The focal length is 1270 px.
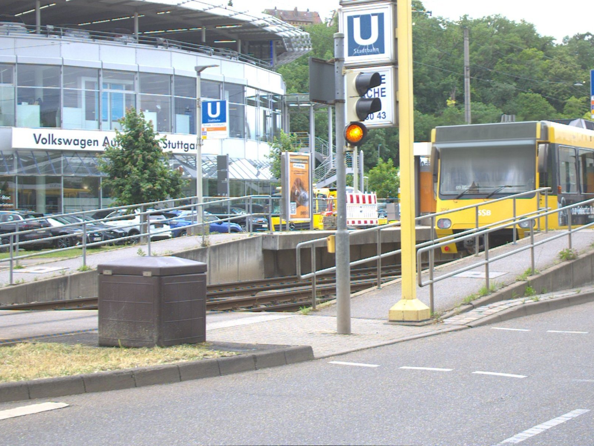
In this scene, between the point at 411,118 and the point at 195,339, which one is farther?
the point at 411,118

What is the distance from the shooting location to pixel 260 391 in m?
10.1

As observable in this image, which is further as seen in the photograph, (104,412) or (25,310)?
(25,310)

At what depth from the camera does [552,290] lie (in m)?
19.8

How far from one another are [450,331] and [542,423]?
20.3 ft

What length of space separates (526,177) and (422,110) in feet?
45.5

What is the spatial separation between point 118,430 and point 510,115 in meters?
22.0

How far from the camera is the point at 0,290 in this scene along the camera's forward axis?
21.6m

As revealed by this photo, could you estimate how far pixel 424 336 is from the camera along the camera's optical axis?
14.4 m

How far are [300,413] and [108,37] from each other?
59.6m

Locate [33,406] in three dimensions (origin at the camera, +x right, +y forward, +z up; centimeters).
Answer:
(-186, 901, -129)

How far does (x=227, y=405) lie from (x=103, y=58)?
57910 mm

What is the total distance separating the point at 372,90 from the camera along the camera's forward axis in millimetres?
14250

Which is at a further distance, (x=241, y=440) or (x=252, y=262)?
(x=252, y=262)

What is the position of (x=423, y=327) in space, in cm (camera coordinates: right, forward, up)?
(153, 1534, -125)

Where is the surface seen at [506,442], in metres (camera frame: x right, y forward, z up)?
(1.32, 7.96, -1.36)

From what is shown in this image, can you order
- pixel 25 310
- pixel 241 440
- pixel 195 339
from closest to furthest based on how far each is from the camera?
pixel 241 440 → pixel 195 339 → pixel 25 310

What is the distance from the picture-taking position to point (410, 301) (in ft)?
51.3

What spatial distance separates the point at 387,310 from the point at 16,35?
49903mm

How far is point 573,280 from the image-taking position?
20888 millimetres

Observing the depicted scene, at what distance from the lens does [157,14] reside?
7452 cm

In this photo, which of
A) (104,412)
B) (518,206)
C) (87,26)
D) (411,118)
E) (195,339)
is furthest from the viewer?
(87,26)

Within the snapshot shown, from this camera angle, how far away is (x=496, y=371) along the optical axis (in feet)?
37.7
